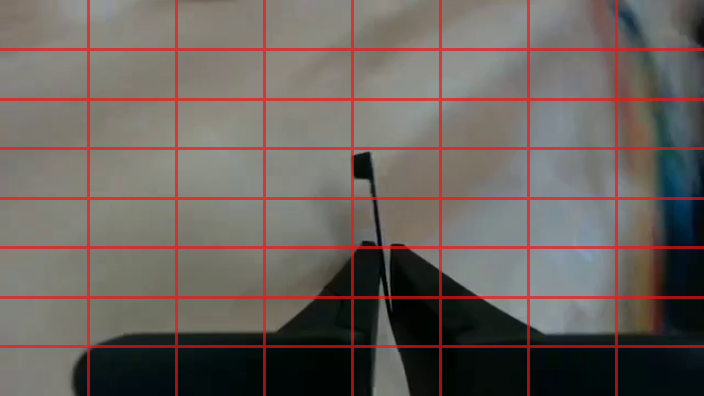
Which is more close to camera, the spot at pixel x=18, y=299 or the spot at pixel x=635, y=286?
The spot at pixel x=18, y=299 sits closer.
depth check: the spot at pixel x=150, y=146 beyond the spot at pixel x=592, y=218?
No.
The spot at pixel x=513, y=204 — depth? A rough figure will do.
5 inches, roughly.
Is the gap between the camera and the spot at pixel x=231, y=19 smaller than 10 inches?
Yes.
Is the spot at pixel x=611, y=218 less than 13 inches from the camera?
Yes.
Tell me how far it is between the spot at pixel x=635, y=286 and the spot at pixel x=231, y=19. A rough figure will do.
8 inches or so.
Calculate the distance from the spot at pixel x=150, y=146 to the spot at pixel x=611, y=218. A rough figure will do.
~7 inches
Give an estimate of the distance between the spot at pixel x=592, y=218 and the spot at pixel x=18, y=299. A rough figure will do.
That's roughly 8 inches.
